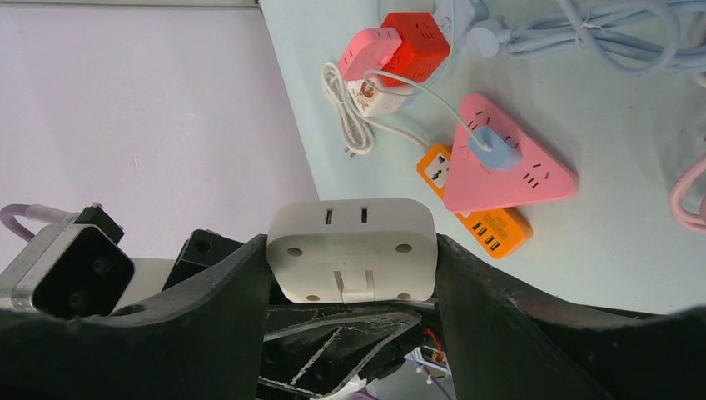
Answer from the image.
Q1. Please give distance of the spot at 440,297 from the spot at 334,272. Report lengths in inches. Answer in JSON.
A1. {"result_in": 1.6}

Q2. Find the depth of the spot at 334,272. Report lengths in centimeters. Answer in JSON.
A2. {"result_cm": 13.9}

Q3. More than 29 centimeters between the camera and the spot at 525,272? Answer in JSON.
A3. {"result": true}

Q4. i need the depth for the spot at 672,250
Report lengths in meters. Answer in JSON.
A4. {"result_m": 0.308}

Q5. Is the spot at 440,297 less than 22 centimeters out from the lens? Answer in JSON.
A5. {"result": true}

